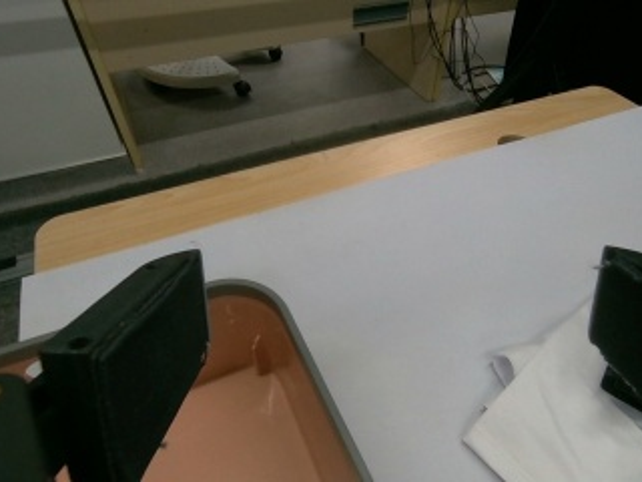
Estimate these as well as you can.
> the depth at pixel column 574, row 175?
The depth is 0.469 m.
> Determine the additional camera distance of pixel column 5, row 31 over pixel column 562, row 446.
0.811 m.
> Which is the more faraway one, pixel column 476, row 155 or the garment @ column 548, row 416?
Pixel column 476, row 155, I'd say.
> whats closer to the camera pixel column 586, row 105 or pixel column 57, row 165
The closer one is pixel column 586, row 105.
